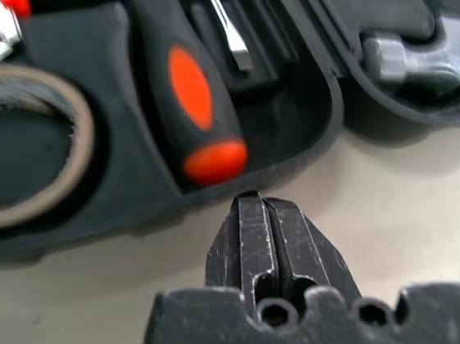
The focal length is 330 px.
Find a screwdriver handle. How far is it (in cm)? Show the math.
Location: (189, 89)
Endpoints: (154, 98), (221, 76)
Size in pixels = √((221 - 154)² + (98 - 76)²) = 71 px
Physical size ≈ 2.4 cm
Distance from the camera = focal length × physical size / size in pixels = 330 × 2.4 / 71 = 11.2 cm
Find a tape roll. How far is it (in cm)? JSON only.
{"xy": [8, 86], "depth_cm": 10.6}
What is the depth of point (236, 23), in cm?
13.4
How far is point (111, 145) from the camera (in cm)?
10.1
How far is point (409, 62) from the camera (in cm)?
13.4
